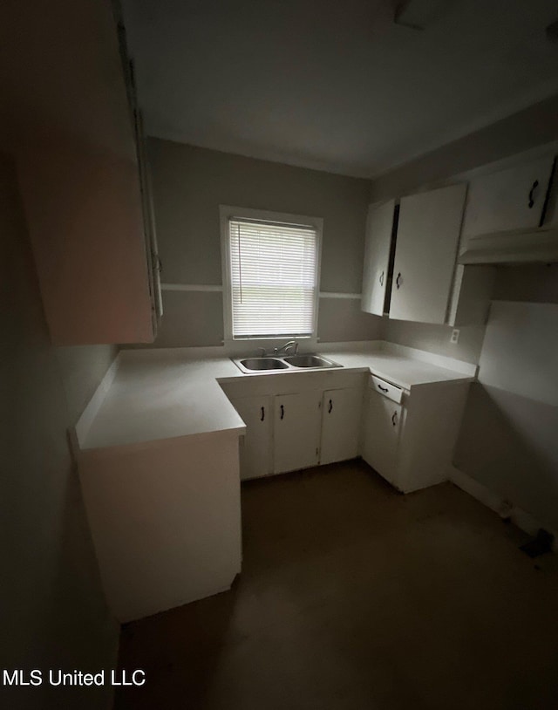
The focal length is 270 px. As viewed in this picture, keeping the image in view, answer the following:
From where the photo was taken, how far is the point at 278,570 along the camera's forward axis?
1.50 m

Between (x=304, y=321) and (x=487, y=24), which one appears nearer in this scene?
(x=487, y=24)

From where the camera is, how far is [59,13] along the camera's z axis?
0.39 m

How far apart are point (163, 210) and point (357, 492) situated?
2596 millimetres

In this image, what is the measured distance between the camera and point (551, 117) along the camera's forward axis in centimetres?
144

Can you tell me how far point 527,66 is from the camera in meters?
1.30

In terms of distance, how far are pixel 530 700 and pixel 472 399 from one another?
1490 millimetres

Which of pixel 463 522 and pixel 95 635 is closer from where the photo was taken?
pixel 95 635

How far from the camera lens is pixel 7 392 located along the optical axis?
67cm

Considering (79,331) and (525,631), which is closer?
(79,331)

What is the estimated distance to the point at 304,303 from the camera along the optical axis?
8.45ft

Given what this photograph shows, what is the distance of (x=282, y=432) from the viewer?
213 cm

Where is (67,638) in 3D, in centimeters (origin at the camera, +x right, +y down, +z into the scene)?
(-63, 85, 81)

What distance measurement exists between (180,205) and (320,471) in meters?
2.42

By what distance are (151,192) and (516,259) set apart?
2.09 metres

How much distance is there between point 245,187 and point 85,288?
1.71 meters

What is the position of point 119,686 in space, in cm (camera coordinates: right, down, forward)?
(-62, 130, 106)

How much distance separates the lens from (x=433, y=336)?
2264 mm

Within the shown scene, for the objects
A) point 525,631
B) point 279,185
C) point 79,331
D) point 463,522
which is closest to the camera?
point 79,331

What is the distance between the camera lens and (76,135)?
0.75m

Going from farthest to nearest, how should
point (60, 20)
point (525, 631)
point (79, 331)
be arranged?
point (525, 631)
point (79, 331)
point (60, 20)

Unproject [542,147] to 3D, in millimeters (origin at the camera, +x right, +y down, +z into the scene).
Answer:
(1437, -1128, 1479)

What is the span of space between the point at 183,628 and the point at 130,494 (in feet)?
2.31
